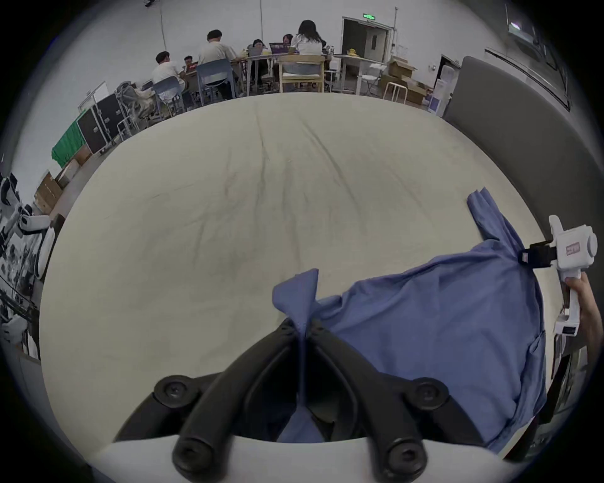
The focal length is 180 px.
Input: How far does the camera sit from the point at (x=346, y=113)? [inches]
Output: 19.2 in
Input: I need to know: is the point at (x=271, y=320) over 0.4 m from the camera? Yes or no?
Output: No
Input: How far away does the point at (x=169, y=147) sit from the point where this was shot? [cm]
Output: 40.1 cm
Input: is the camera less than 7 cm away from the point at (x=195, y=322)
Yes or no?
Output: No
